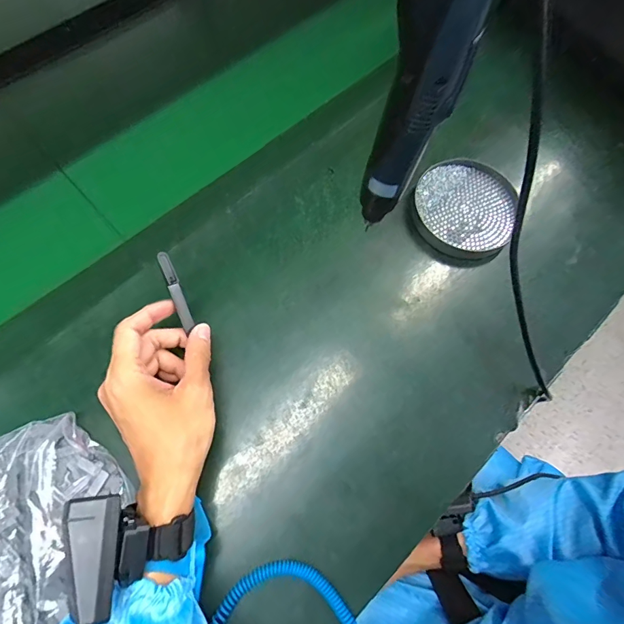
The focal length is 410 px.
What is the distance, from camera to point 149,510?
0.929ft

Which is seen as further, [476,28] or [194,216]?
[194,216]

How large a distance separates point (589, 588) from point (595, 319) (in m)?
0.248

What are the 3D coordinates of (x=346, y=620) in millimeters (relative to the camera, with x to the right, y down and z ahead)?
(26, 234, 308)

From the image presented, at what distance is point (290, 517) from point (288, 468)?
3.8cm

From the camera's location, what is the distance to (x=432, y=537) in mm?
449

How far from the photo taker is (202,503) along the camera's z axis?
0.333 metres

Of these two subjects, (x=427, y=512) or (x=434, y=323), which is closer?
(x=427, y=512)

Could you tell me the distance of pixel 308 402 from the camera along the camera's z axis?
1.217 feet

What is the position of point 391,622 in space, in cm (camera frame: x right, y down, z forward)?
(8.7, 34.0, 44.5)

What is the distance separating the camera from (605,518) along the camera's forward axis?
14.97 inches

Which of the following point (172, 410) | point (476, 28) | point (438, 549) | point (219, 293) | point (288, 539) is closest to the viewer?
point (476, 28)

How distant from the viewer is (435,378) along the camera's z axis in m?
0.388

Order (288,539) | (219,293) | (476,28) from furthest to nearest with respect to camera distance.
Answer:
(219,293) → (288,539) → (476,28)

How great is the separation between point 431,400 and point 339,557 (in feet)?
0.508

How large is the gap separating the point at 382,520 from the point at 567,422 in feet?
3.467

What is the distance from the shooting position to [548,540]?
1.296ft

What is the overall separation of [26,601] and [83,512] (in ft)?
0.339

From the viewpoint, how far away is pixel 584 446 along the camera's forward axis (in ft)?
3.685

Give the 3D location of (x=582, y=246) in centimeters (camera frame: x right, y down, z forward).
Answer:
(29.3, -7.1, 44.0)

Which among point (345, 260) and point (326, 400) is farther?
point (345, 260)

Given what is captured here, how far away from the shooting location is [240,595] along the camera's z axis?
30.7 centimetres

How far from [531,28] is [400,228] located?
373 millimetres
